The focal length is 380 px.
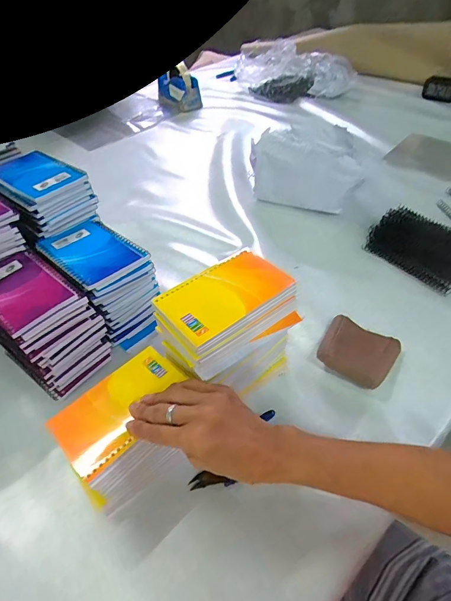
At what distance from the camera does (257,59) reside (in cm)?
118.8

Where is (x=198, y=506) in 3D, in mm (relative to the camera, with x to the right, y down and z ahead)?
(-27, 204, 377)

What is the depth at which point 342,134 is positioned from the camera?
0.829m

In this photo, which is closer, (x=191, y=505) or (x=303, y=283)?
(x=191, y=505)

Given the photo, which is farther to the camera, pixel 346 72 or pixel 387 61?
pixel 387 61

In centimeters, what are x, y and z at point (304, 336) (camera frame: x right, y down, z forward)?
(10.7, 4.9, 51.7)

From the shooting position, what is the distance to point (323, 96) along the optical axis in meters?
1.125

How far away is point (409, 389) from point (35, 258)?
1.641 ft

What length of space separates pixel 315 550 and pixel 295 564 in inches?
0.90

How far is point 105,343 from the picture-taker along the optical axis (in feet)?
1.671

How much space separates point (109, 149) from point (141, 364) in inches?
31.67

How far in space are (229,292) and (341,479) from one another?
7.77 inches

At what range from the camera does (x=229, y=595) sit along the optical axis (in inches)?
12.85

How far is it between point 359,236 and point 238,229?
220 mm

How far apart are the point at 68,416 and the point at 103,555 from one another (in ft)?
0.424

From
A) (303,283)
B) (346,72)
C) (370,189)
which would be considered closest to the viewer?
(303,283)

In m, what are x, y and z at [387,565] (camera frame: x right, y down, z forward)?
(0.196, 0.321, 0.460)

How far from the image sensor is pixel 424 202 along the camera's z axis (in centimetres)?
73.1

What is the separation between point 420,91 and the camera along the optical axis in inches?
44.50

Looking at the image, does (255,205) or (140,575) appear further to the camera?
(255,205)

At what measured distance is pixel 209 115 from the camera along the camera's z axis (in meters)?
1.159

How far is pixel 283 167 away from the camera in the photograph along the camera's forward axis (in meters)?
0.702

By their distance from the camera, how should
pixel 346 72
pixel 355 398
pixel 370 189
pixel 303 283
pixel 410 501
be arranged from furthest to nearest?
pixel 346 72, pixel 370 189, pixel 303 283, pixel 355 398, pixel 410 501
